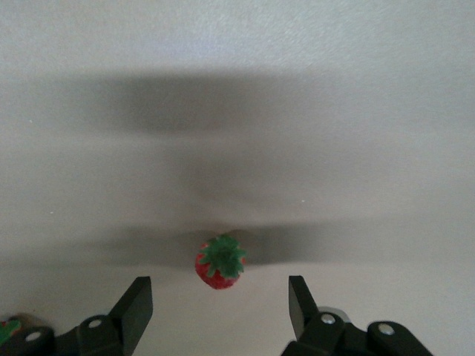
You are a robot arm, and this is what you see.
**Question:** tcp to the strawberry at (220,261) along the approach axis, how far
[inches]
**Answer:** Approx. 0.7 inches

